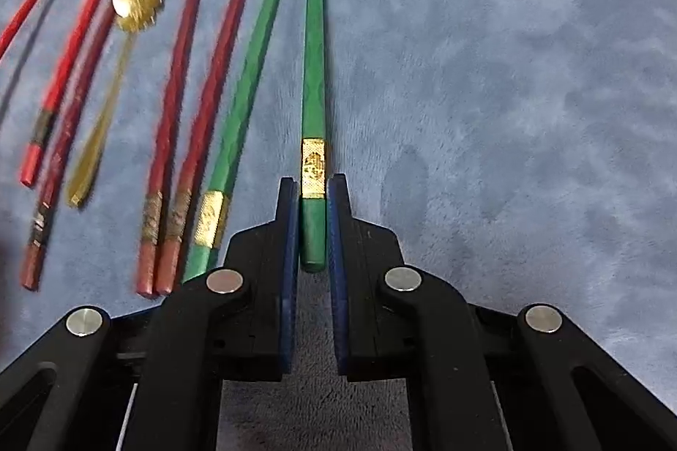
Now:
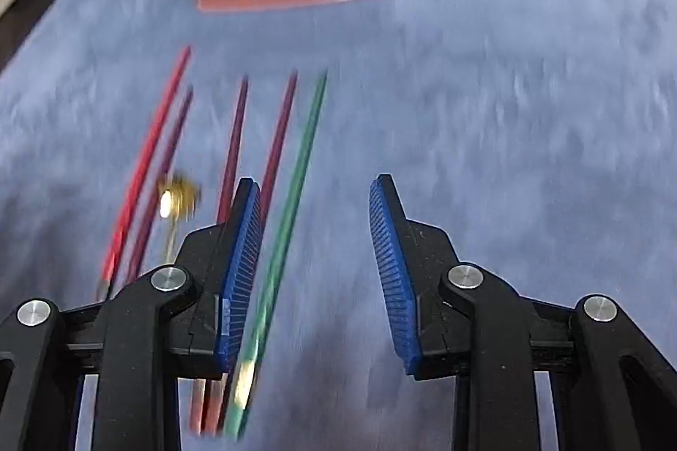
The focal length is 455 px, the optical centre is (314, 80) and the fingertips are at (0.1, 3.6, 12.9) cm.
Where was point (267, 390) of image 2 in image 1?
[243, 220]
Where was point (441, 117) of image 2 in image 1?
out of view
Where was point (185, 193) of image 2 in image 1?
[145, 2]
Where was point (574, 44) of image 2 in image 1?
out of view
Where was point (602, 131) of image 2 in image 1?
out of view
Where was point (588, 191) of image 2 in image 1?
out of view
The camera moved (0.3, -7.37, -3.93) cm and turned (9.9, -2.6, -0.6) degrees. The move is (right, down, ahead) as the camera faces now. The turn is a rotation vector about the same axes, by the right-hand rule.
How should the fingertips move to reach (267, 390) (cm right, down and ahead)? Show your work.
Same point in image 1: (243, 220)
Lens distortion: too large to triangulate
Estimated depth ≈ 18.3 cm
Right of the camera ≈ -2.3 cm
Down from the camera ≈ 15.1 cm
Offset = (right, down, depth) - fingertips = (-2.3, 15.1, 18.3) - (0.1, 3.6, 12.9) = (-2.4, 11.5, 5.4) cm
Would the fingertips close on that exact spot? no
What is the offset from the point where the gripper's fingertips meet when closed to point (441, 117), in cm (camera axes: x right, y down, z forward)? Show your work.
Same point in image 1: out of view, so can't triangulate
Estimated depth ≈ 27.4 cm
Right of the camera ≈ 7.9 cm
Down from the camera ≈ 2.3 cm
Offset = (right, down, depth) - fingertips = (7.9, 2.3, 27.4) - (0.1, 3.6, 12.9) = (7.8, -1.3, 14.5) cm
Would the fingertips close on that exact spot? no
